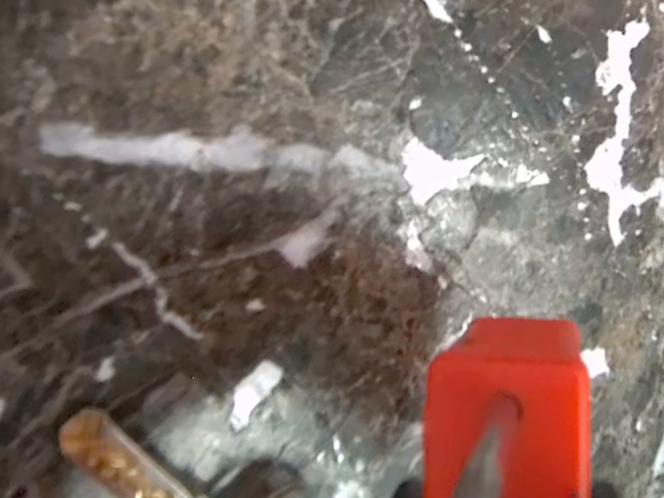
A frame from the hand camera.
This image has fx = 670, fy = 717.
The distance from the camera to the spot at pixel column 365, row 233 is 5 inches.
The camera is separated from the spot at pixel column 264, row 267 by 5 inches.
The range from the camera to the spot at pixel column 163, row 273 is 5 inches.
The segment joining the spot at pixel column 526, row 456 and the spot at pixel column 8, row 292 has a length of 3 inches.
